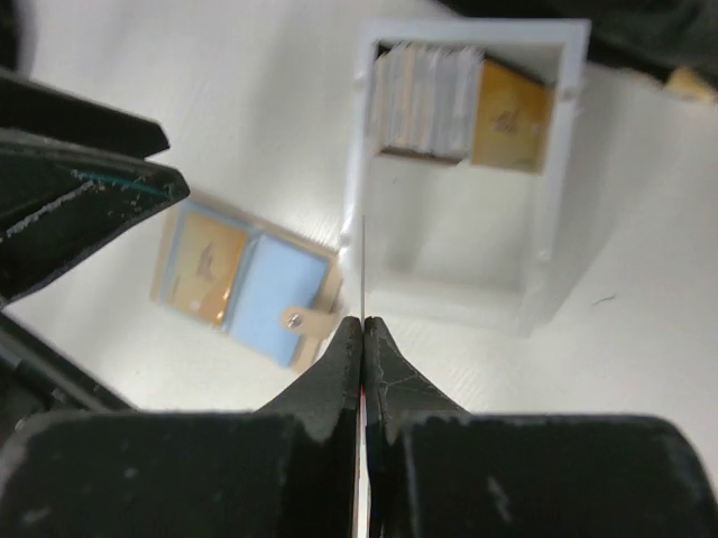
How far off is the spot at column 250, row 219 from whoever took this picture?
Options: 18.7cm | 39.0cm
39.0cm

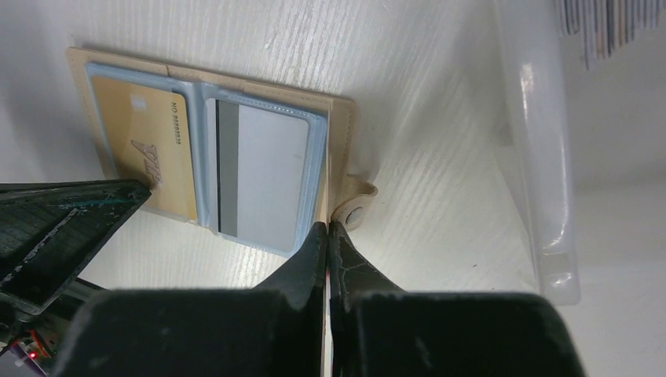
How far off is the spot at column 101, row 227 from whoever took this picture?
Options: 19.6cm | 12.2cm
19.6cm

